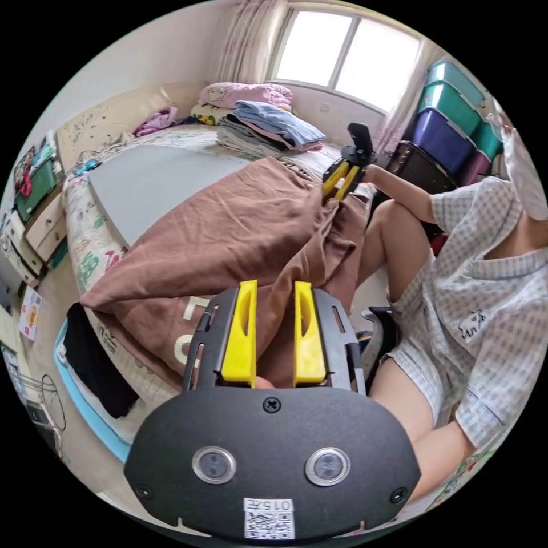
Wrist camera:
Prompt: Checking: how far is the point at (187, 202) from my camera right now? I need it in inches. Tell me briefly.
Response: The z-distance from the camera to the point at (187, 202) is 13.8 inches.

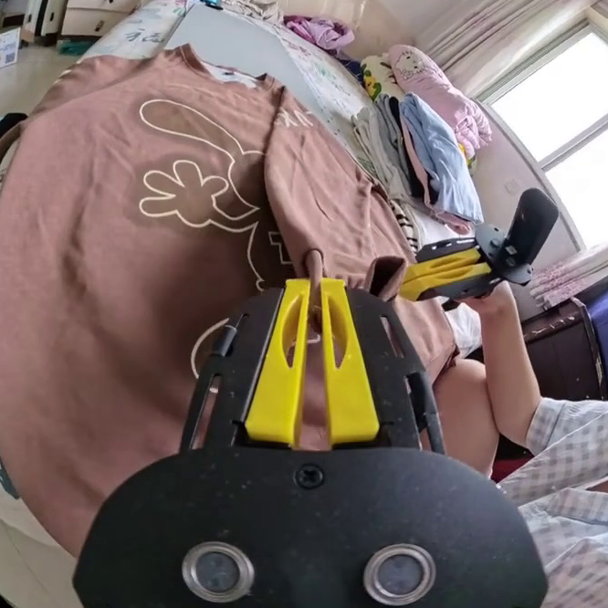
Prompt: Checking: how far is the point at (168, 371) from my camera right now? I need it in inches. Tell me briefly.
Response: The z-distance from the camera to the point at (168, 371) is 7.9 inches.

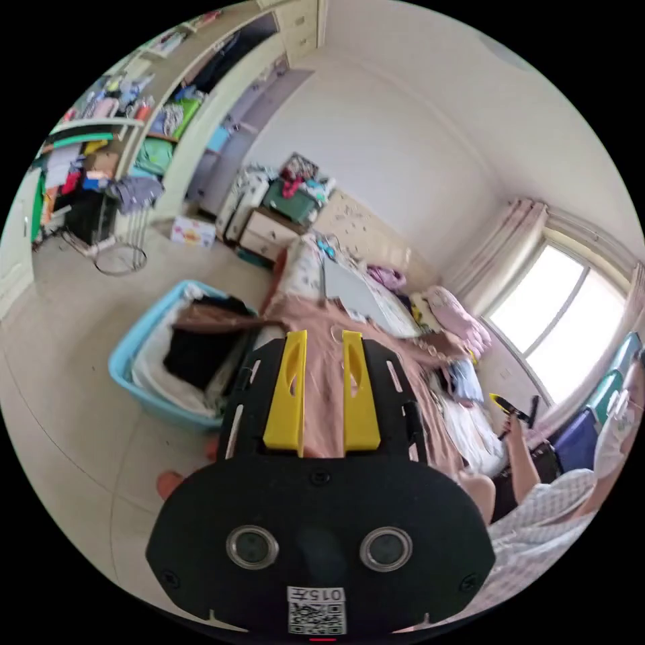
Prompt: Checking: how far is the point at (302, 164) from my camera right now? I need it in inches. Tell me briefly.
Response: The z-distance from the camera to the point at (302, 164) is 72.2 inches.

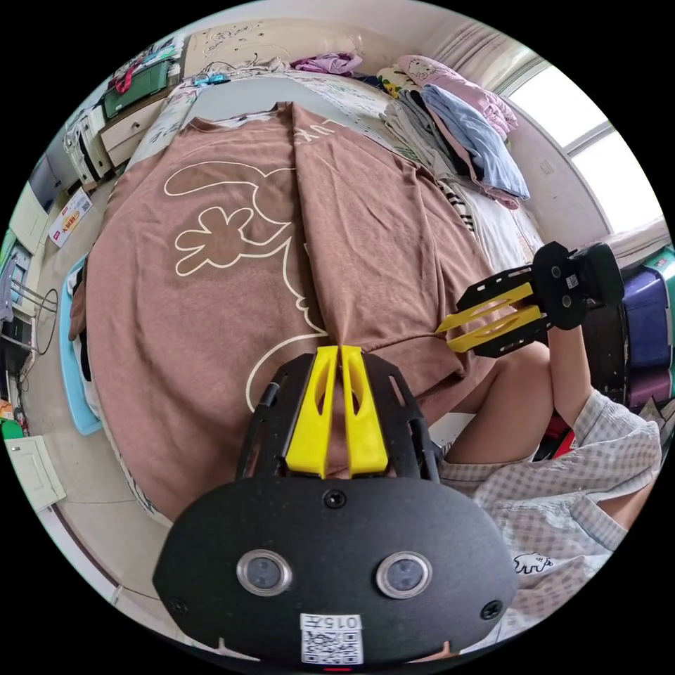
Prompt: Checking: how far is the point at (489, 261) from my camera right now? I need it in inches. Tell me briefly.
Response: The z-distance from the camera to the point at (489, 261) is 14.9 inches.

